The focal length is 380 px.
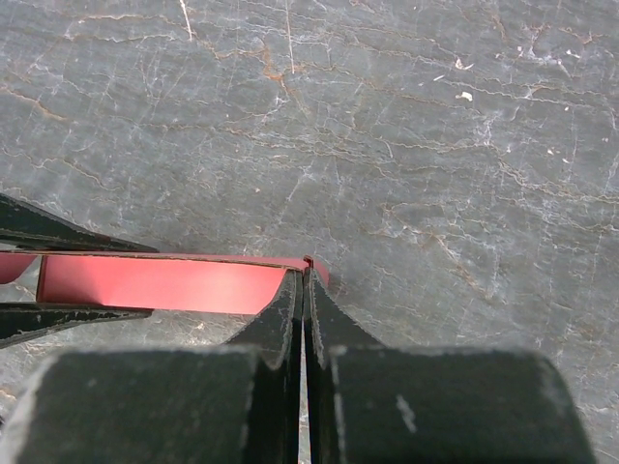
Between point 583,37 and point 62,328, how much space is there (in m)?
0.354

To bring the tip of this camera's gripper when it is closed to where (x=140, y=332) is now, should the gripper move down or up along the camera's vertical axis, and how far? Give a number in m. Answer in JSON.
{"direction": "down", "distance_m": 0.047}

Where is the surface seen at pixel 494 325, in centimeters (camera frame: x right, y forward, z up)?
(11.0, 22.0, -5.4)

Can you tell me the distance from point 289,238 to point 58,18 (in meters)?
0.278

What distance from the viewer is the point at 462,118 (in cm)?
25.2

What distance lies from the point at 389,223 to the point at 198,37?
20.7 centimetres

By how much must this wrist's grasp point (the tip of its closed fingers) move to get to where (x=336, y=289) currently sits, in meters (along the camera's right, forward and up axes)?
(0.020, 0.087, -0.017)

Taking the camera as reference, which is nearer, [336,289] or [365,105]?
[336,289]

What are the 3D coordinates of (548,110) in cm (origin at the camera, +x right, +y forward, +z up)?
(15.8, 24.6, 8.0)

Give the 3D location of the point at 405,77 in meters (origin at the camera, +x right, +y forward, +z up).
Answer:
(0.069, 0.263, 0.108)

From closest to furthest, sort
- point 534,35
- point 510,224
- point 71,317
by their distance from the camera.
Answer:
1. point 71,317
2. point 510,224
3. point 534,35

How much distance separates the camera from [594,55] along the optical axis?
0.251m

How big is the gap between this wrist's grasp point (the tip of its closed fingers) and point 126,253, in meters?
0.082

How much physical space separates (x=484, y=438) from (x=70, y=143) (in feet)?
1.088

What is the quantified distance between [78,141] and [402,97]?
0.242m

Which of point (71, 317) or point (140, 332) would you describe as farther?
point (140, 332)

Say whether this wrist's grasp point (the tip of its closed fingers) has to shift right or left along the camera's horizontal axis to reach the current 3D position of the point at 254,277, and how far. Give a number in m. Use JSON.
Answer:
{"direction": "left", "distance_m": 0.020}

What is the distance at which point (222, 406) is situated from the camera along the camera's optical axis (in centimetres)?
4.1

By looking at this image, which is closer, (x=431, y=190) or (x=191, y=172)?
(x=431, y=190)

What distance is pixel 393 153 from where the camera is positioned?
0.826ft

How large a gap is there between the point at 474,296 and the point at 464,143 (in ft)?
0.326

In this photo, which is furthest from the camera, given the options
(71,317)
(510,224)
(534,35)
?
(534,35)

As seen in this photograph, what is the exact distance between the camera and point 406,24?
0.896 ft

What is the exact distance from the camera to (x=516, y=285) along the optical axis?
0.224 metres

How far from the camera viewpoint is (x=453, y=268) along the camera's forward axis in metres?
0.231

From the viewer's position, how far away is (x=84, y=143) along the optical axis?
0.283 metres

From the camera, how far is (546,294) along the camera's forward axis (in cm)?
22.1
